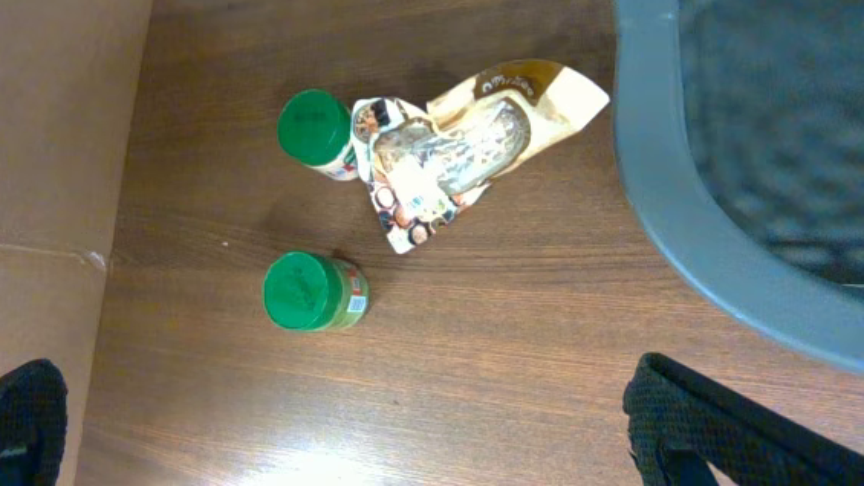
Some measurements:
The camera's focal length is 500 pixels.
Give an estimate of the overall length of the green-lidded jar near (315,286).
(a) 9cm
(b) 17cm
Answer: a
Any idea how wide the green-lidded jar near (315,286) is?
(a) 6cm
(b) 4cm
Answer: a
